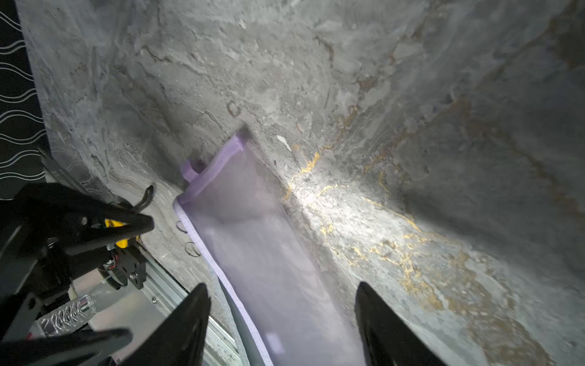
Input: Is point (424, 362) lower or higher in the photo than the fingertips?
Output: lower
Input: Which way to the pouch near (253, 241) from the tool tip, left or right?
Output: left
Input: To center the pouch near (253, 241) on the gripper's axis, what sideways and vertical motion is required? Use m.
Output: left by 0.030m, then down by 0.045m
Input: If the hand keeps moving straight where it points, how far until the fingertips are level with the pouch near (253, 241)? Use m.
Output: about 0.084m
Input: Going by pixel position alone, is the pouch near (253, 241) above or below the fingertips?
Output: above
